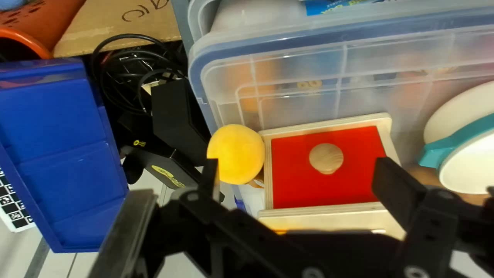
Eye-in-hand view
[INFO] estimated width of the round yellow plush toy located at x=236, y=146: 61 mm.
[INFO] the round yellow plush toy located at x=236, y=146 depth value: 290 mm.
